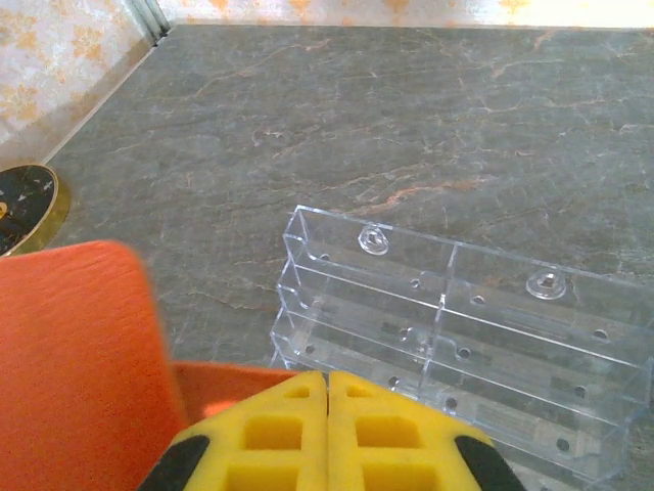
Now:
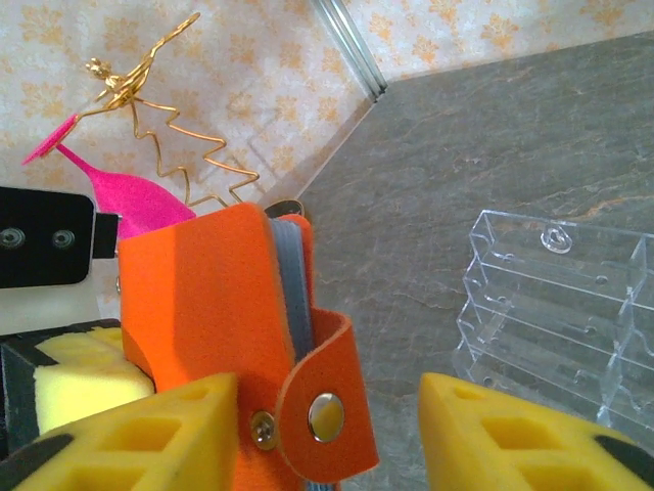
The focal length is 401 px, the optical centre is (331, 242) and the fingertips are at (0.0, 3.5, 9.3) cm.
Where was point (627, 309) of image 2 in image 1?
[441, 315]
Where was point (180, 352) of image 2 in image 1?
out of view
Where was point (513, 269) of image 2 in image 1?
[329, 273]
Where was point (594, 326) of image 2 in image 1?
[410, 332]
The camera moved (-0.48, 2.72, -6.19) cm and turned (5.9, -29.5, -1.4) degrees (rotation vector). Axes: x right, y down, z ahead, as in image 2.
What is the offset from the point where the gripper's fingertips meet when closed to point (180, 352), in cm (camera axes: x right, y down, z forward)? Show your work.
Match in image 1: out of view, so can't triangulate
Estimated depth ≈ 10.7 cm
Right of the camera = (x − centre x) × depth / focal length = (180 − 331) × 10.7 / 401 = -4.0 cm
Down from the camera = (y − centre y) × depth / focal length = (352 − 242) × 10.7 / 401 = 2.9 cm
Offset = (right, down, depth) − fingertips = (-4.0, 2.9, 10.7) − (0.0, 3.5, 9.3) = (-4.0, -0.6, 1.4) cm
Between the fingers? maybe
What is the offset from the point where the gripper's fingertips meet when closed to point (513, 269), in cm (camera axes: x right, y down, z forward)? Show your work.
Match in image 1: (329, 273)
Lens distortion: small
Without the rotation = (329, 273) rotated by (-5.9, 29.5, 1.4) degrees = (556, 326)
Parallax in y = 326 − 269 = 57 px
Pixels from centre = 326 − 242 = 84 px
Depth = (focal length × move down − pixels from centre × move ahead) / parallax = (401 × 2.72 − 84 × (-6.19)) / 57 = (1090.72 − (-519.96)) / 57 = 1610.68 / 57 = 28.3 cm
Right of the camera = (x − centre x) × depth / focal length = (513 − 331) × 28.3 / 401 = 12.8 cm
Down from the camera = (y − centre y) × depth / focal length = (269 − 242) × 28.3 / 401 = 1.9 cm
Offset = (right, down, depth) − fingertips = (12.8, 1.9, 28.3) − (0.0, 3.5, 9.3) = (12.8, -1.6, 19.0) cm
Between the fingers? no
